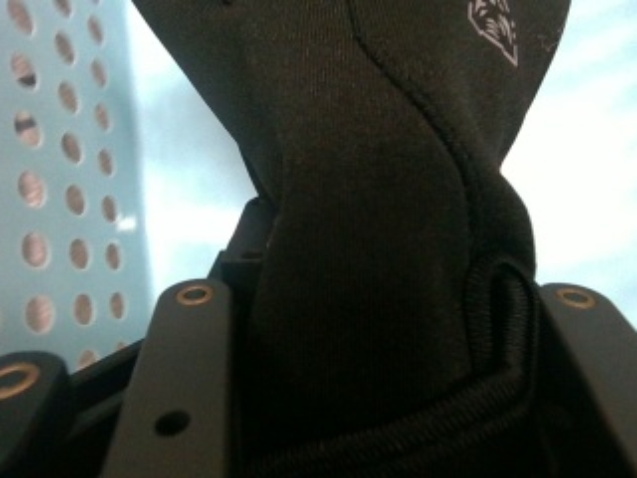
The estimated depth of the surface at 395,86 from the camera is 7 cm.
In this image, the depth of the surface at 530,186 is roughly 14 cm.
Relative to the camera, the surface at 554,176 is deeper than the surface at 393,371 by 7 cm.
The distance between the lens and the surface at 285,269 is 7 cm.
